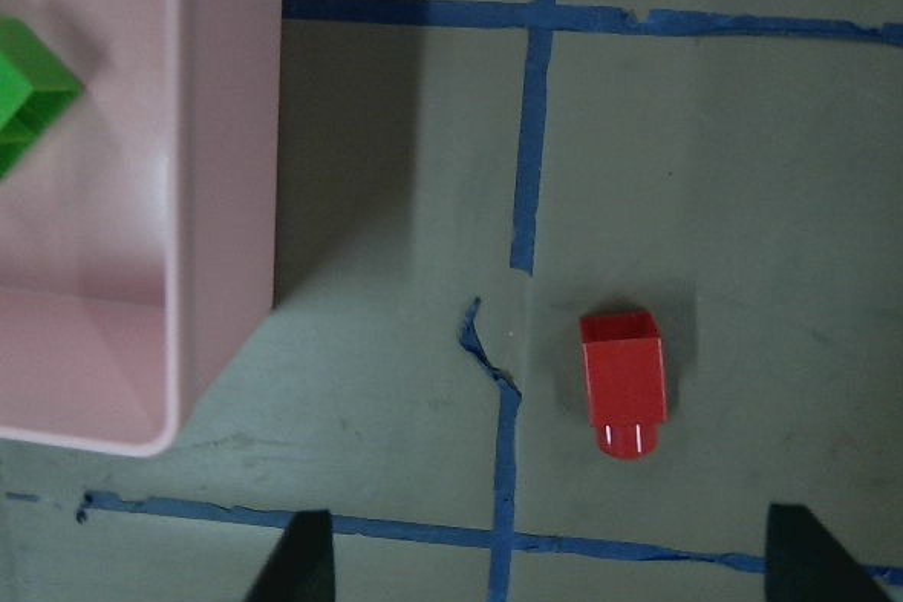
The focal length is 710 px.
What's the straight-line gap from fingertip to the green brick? 24.7 cm
